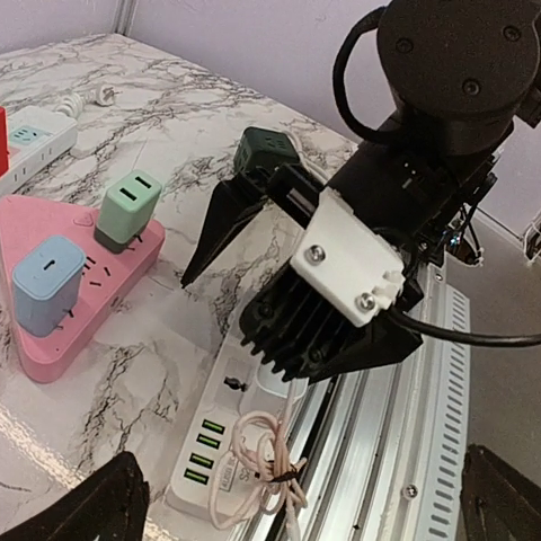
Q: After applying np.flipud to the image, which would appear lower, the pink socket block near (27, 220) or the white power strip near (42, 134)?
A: the white power strip
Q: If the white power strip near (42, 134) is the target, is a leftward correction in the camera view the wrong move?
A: no
